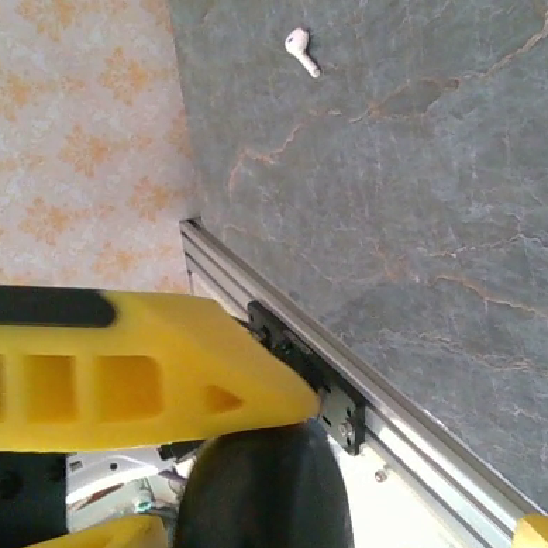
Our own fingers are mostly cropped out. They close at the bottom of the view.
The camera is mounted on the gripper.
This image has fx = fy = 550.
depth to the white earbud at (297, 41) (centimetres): 35.0
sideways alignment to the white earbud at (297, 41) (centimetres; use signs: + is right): -2.5
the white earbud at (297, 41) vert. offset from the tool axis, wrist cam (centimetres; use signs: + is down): -8.7
